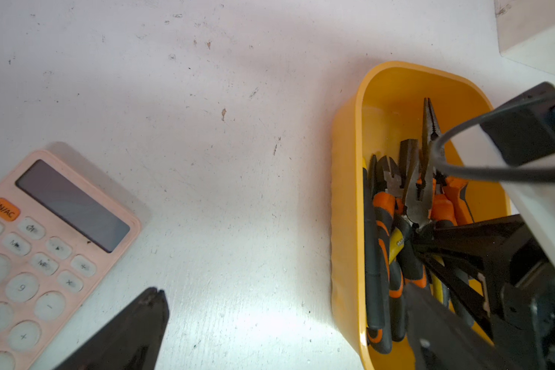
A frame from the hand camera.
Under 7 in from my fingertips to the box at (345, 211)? yes
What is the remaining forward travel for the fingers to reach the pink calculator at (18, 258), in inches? approx. 2 in
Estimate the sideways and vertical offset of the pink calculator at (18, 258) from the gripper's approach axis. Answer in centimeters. left: 17 cm / down: 4 cm
